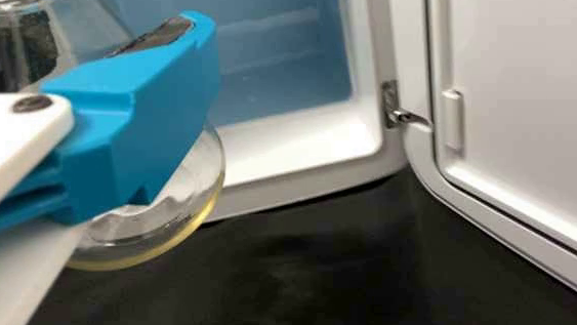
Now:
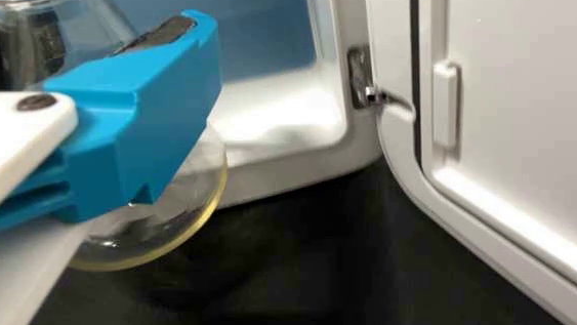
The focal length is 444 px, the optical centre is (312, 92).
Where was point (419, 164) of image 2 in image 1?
[436, 164]
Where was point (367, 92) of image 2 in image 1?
[396, 114]
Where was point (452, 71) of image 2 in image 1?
[455, 95]
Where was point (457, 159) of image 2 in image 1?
[463, 157]
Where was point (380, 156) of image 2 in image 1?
[407, 162]
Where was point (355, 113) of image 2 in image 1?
[387, 131]
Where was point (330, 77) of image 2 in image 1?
[366, 106]
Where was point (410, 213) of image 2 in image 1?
[431, 204]
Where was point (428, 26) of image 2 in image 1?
[439, 65]
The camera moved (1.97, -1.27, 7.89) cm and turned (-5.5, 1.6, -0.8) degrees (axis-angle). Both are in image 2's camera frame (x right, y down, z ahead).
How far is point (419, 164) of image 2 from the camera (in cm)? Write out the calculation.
Same point in image 1: (436, 164)
Lens distortion: small
Without the rotation = (436, 164) rotated by (5.5, -1.6, 0.8) degrees = (421, 122)
Shift in y = 122 − 164 = -42 px
Pixels from centre = 122 − 92 = 30 px
Depth = (focal length × move down − pixels from centre × move ahead) ÷ shift = (444 × (-1.27) − 30 × 7.89) ÷ (-42) = (-563.88 − 236.7) ÷ (-42) = -800.58 ÷ (-42) = 19.1 cm
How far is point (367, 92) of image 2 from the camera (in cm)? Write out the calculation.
Same point in image 1: (396, 114)
Lens distortion: small
Without the rotation = (396, 114) rotated by (5.5, -1.6, 0.8) degrees = (383, 72)
Shift in y = 72 − 92 = -20 px
Pixels from centre = 72 − 92 = -20 px
Depth = (focal length × move down − pixels from centre × move ahead) ÷ shift = (444 × (-1.27) − (-20) × 7.89) ÷ (-20) = (-563.88 − (-157.8)) ÷ (-20) = -406.08 ÷ (-20) = 20.3 cm
